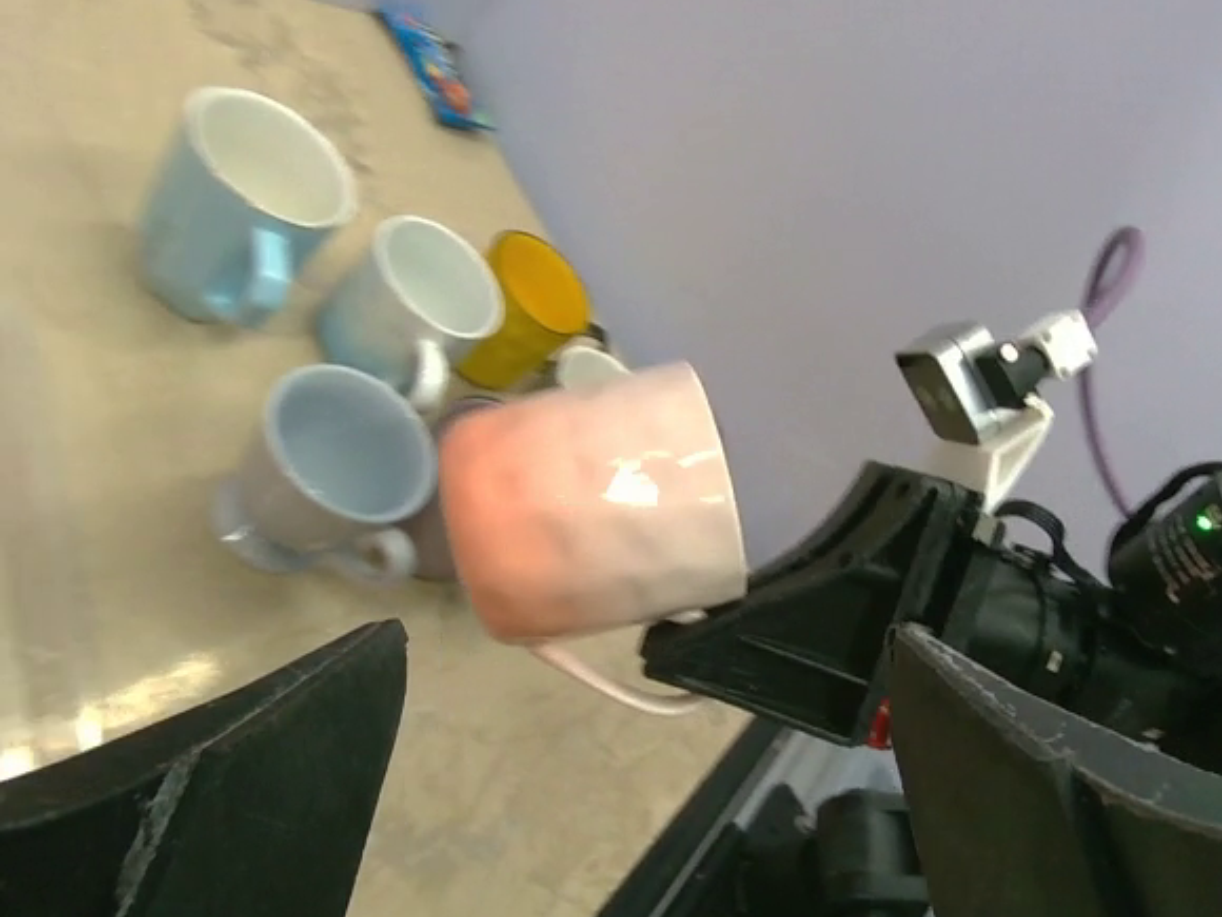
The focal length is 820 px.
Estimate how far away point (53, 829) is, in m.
0.07
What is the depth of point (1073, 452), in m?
0.66
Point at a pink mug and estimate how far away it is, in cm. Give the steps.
Position in the image: (586, 500)
Opposite edges: (465, 588), (737, 523)
Size in the image = √((737 - 465)² + (588 - 523)²) = 280 px
Actual size ≈ 8.9 cm
Depth = focal length · actual size / size in the image = 820 · 8.9 / 280 = 26.1 cm
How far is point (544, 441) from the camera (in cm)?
26.0
